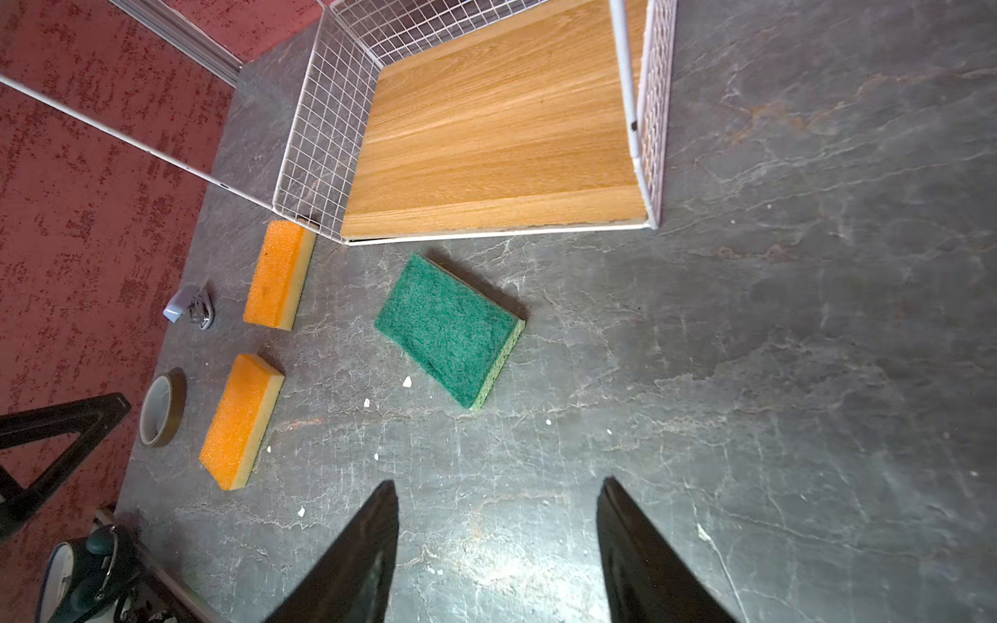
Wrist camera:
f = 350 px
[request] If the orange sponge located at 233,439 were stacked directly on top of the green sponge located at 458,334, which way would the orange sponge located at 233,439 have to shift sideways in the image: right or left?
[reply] right
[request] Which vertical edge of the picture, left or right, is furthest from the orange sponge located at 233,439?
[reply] right
